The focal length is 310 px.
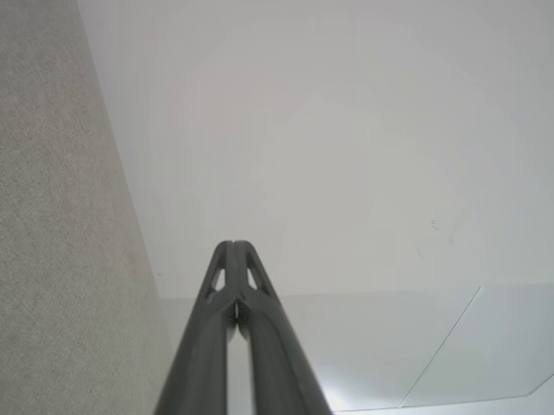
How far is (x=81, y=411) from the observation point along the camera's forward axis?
0.241m

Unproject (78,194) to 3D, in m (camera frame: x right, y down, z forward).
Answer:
(-0.177, -0.011, 0.248)

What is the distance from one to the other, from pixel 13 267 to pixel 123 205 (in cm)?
21.1

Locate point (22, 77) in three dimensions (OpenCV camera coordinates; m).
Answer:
(-0.174, -0.090, 0.181)

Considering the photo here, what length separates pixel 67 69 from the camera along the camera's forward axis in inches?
9.61

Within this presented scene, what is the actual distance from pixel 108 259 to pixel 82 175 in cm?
9.9

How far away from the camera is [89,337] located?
257mm

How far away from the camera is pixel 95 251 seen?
0.901 feet

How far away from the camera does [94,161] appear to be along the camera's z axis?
0.287 metres

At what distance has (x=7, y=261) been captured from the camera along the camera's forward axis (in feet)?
0.532

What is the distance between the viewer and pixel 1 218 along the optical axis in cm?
15.8

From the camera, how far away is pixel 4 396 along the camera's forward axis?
158 millimetres

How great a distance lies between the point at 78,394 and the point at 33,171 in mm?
193

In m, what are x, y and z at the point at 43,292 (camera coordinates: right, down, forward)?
(-0.166, 0.061, 0.195)

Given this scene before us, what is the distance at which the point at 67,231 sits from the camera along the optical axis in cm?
22.9

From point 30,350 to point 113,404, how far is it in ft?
0.562

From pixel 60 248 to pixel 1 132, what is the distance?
9.7 cm

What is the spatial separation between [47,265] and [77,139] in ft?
0.396
